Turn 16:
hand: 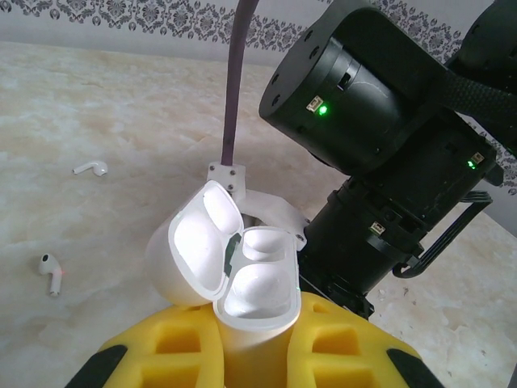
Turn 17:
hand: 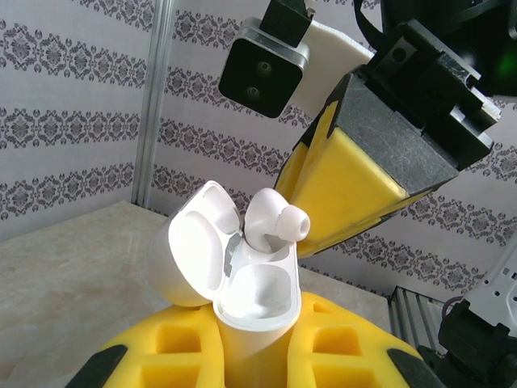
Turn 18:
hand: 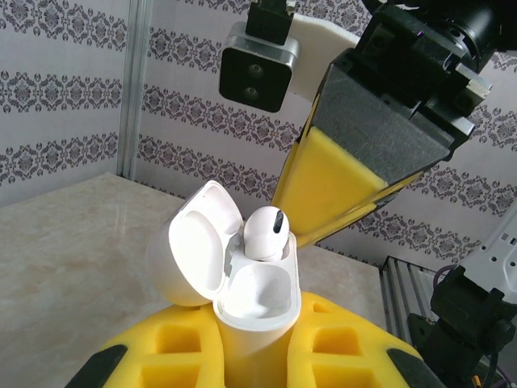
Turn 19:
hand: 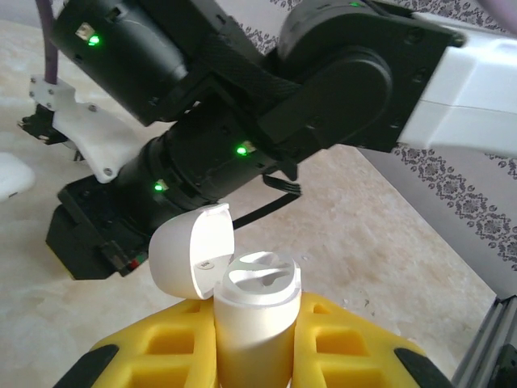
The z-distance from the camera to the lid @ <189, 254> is 7.1 cm.
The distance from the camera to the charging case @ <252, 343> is 7.0 cm.
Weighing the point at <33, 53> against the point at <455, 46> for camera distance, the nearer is the point at <455, 46>.
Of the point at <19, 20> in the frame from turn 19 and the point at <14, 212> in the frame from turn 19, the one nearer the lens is the point at <14, 212> in the frame from turn 19.
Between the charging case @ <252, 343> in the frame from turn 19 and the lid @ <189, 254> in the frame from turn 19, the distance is 2.4 cm.
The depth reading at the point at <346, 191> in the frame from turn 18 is 11.8 cm.
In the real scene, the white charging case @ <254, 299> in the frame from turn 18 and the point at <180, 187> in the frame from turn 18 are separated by 81.5 cm, point to point.
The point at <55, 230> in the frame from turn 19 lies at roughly 21.6 cm from the camera.
